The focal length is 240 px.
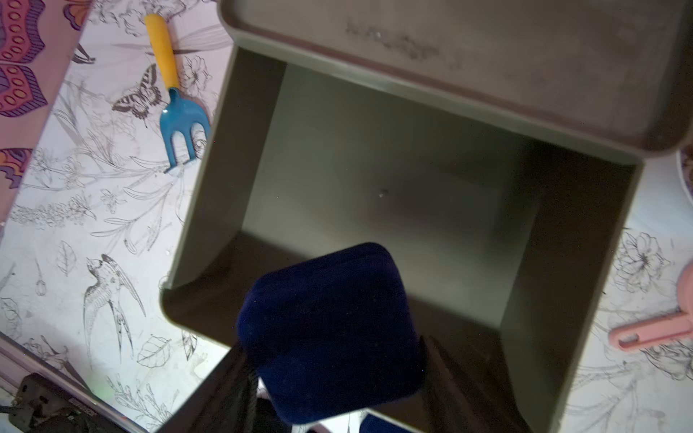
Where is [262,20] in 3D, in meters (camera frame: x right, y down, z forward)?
(-0.038, -0.086, 0.116)

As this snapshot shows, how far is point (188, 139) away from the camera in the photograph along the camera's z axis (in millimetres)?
344

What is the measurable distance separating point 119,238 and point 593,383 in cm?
64.0

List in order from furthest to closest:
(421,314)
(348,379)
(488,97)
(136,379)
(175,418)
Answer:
(136,379), (421,314), (488,97), (348,379), (175,418)

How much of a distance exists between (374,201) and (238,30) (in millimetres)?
115

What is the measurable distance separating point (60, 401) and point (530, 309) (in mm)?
588

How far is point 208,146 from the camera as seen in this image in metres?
0.126

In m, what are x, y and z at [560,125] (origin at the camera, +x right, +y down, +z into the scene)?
(0.087, -0.032, 0.096)

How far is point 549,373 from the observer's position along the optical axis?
0.113 metres

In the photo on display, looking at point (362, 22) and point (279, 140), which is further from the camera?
point (279, 140)

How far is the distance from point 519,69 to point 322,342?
0.128m

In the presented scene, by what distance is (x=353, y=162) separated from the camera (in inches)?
6.66

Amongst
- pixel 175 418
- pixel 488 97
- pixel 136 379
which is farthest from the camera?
pixel 136 379

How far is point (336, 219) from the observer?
17.1cm

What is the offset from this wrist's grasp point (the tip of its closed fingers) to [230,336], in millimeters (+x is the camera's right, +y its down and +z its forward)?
(-61, 13, 37)

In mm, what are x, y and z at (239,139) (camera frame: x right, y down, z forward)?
(-61, -41, 147)

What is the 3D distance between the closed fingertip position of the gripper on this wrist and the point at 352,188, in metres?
0.100

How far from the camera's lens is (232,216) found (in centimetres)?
16.3

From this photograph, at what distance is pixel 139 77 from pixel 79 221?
0.730 feet

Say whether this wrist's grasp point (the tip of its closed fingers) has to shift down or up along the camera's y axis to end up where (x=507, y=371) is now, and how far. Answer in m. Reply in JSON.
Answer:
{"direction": "down", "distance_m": 0.036}

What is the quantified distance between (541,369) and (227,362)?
0.143 m

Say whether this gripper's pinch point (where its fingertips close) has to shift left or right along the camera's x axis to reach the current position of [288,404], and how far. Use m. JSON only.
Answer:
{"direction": "left", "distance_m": 0.018}

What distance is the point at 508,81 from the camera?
10.3 centimetres

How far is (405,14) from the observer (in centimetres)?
10.9

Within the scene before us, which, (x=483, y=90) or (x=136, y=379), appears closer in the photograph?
(x=483, y=90)

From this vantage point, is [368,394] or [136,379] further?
[136,379]

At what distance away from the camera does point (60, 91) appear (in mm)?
381
